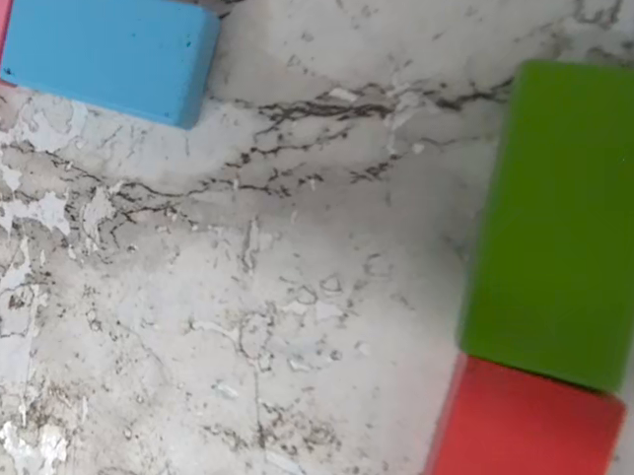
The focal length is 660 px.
From the camera, how far is point (232, 466)?
a: 19 centimetres
b: 31 centimetres
c: 11 centimetres
d: 52 centimetres
-> a
Point (359, 384) — depth?
a: 41 centimetres
b: 12 centimetres
c: 18 centimetres
d: 27 centimetres
-> c
Find the depth of point (268, 6).
a: 18 centimetres
b: 9 centimetres
c: 13 centimetres
-> a
Point (33, 277) to point (232, 466), how far?
a: 11 centimetres
b: 21 centimetres
c: 8 centimetres
d: 15 centimetres
-> c
Depth reading at point (33, 277)?
a: 19 centimetres
b: 38 centimetres
-> a
how far is it point (268, 6) to point (74, 332)
a: 19 centimetres
b: 65 centimetres
c: 35 centimetres
d: 10 centimetres
-> d
Is point (74, 332) at less than 41 centimetres from the camera?
a: No
b: Yes
-> b
camera to point (29, 13) distance pls
a: 17 centimetres
b: 33 centimetres
-> a
